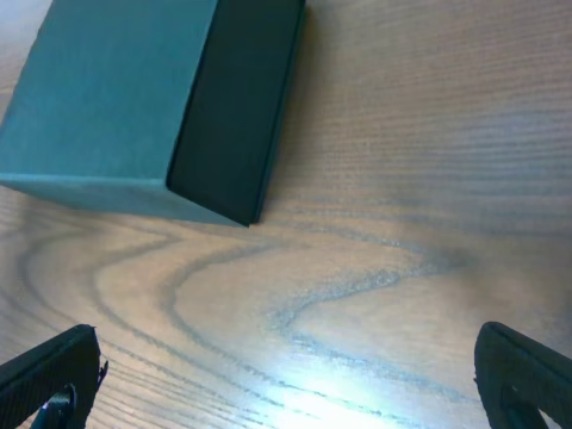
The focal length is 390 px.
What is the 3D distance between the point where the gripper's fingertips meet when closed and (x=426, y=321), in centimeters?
12.0

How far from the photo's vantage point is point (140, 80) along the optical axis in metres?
0.218

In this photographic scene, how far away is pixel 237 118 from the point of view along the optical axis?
0.229 m

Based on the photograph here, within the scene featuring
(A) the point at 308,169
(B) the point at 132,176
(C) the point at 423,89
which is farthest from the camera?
(A) the point at 308,169

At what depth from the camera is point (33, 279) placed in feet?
1.193

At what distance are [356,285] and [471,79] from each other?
130 mm

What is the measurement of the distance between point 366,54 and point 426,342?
0.588 ft

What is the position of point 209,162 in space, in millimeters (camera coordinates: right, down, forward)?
(-42, -28, 208)

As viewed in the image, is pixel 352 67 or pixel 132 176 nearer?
pixel 132 176

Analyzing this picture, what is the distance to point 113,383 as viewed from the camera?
27.9 centimetres

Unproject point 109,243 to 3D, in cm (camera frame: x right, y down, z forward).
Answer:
(-14.9, 2.5, 32.3)

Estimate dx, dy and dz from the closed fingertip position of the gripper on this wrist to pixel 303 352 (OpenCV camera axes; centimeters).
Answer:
(1.1, 4.3, 12.2)

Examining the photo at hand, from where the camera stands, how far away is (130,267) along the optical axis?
303 mm

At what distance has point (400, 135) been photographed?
0.224 m

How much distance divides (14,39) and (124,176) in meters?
0.526

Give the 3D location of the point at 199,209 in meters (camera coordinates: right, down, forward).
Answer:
(-0.050, -0.003, 0.225)

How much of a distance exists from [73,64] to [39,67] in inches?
1.94

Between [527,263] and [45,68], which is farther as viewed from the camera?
[45,68]

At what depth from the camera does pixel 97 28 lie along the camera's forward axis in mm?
261

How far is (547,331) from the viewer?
167mm

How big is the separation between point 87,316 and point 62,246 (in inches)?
3.28

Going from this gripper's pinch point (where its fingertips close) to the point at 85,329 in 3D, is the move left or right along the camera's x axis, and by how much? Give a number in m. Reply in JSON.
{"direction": "left", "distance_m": 0.046}

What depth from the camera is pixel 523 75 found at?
0.658ft

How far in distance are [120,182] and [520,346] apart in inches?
7.37

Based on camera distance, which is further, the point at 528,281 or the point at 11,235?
the point at 11,235

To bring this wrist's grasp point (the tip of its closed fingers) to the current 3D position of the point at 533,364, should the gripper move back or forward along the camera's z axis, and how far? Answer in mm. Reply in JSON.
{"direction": "back", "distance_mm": 20}

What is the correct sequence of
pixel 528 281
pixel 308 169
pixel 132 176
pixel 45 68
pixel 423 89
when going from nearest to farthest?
1. pixel 528 281
2. pixel 132 176
3. pixel 423 89
4. pixel 308 169
5. pixel 45 68
